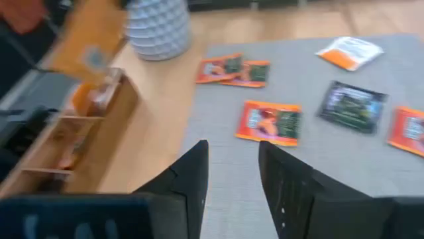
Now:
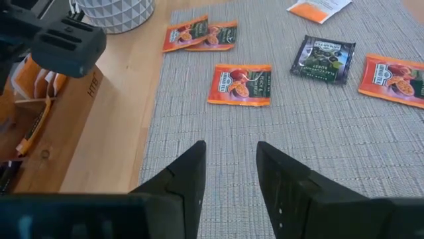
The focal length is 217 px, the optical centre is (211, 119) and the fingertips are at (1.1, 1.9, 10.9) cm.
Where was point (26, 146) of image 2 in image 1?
[73, 161]
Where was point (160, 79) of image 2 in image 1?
[192, 108]
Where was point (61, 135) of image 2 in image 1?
[102, 153]
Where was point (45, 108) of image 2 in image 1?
[92, 127]
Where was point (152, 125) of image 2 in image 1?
[181, 152]
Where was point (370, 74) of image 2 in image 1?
[400, 126]
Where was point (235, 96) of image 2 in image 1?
[263, 133]
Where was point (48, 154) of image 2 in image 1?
[90, 170]
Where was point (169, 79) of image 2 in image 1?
[201, 109]
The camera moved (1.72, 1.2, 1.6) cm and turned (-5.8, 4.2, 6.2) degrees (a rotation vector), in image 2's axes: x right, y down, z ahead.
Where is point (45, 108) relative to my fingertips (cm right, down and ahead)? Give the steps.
Match in image 1: (92, 127)
Lens distortion: small
Without the rotation = (92, 127) rotated by (5.8, -4.2, -6.2) degrees = (71, 119)
Parallax in x = 71 - 45 = 26 px
Pixels from centre = 71 - 211 = -140 px
Depth = (focal length * move right - pixels from centre * move ahead) / parallax = (217 * 1.72 - (-140) * 1.6) / 26 = (373.24 - (-224)) / 26 = 597.24 / 26 = 23.0 cm
Right of the camera ≈ -17.9 cm
Down from the camera ≈ -1.2 cm
Offset = (right, down, depth) - fingertips = (-17.9, -1.2, 23.0) - (1.1, 1.9, 10.9) = (-19.0, -3.1, 12.1) cm
Would the fingertips close on that exact spot? no
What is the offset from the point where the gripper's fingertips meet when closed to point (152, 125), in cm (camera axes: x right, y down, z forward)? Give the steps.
Match in image 1: (181, 152)
Lens distortion: small
Without the rotation = (181, 152) rotated by (5.8, -4.2, -6.2) degrees = (168, 134)
Parallax in x = 168 - 152 = 16 px
Pixels from centre = 168 - 211 = -43 px
Depth = (focal length * move right - pixels from centre * move ahead) / parallax = (217 * 1.72 - (-43) * 1.6) / 16 = (373.24 - (-68.8)) / 16 = 442.04 / 16 = 27.6 cm
Right of the camera = (x - centre x) * depth / focal length = (152 - 211) * 27.6 / 217 = -7.5 cm
Down from the camera = (y - centre y) * depth / focal length = (125 - 119) * 27.6 / 217 = 0.8 cm
Offset = (right, down, depth) - fingertips = (-7.5, 0.8, 27.6) - (1.1, 1.9, 10.9) = (-8.6, -1.1, 16.7) cm
Would the fingertips close on that exact spot? no
